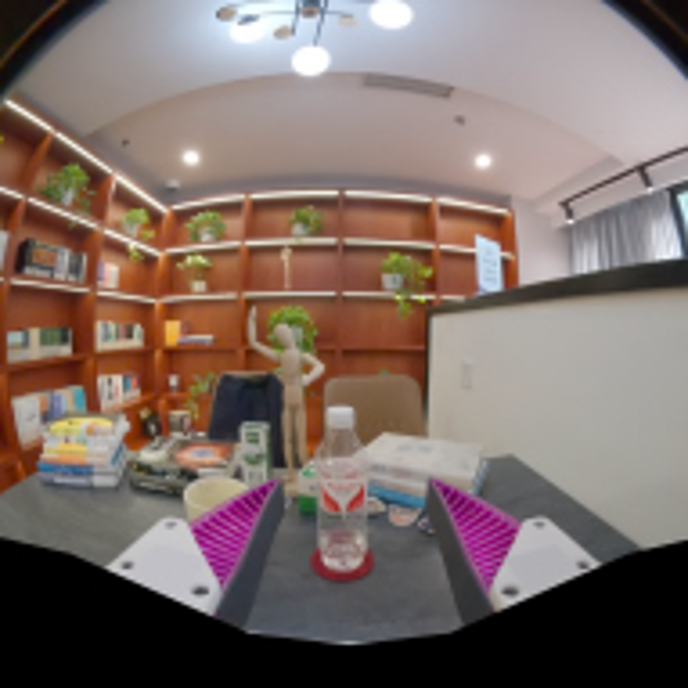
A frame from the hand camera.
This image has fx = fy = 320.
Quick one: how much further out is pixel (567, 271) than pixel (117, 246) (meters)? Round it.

0.5 metres

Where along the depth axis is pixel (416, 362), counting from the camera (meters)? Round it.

2.7 metres

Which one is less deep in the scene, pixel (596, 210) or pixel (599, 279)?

pixel (599, 279)

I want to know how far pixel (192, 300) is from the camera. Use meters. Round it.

2.6 metres

